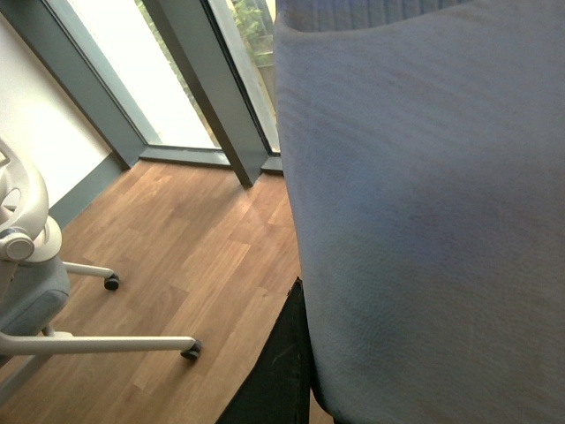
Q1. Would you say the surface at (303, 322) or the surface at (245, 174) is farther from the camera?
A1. the surface at (245, 174)

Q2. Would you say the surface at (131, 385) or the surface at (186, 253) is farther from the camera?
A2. the surface at (186, 253)

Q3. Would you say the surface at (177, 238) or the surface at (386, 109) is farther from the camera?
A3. the surface at (177, 238)

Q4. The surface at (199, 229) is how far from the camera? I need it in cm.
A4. approx. 123.5 cm

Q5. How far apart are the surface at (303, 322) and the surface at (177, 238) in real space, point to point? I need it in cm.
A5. approx. 123.5 cm

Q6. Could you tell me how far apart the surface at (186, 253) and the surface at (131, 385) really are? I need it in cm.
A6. approx. 41.9 cm

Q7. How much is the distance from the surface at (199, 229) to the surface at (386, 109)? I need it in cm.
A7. approx. 121.2 cm

